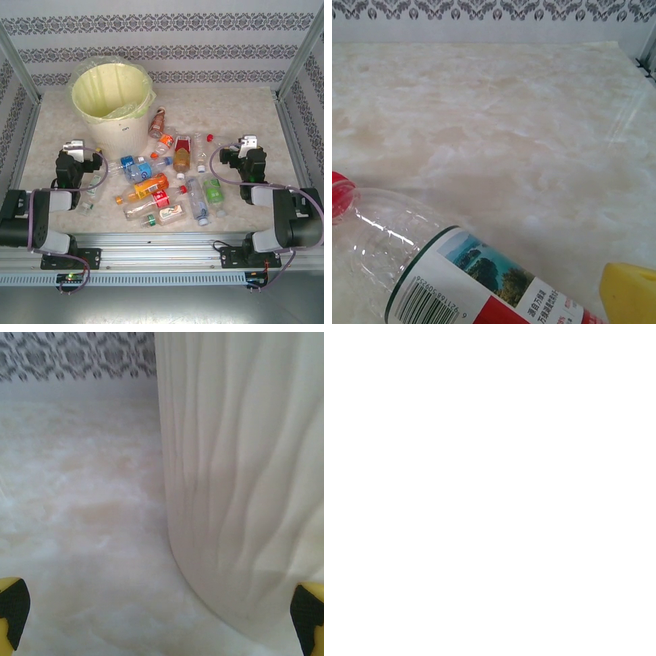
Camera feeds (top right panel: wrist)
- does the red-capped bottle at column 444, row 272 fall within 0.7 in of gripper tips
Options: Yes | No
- No
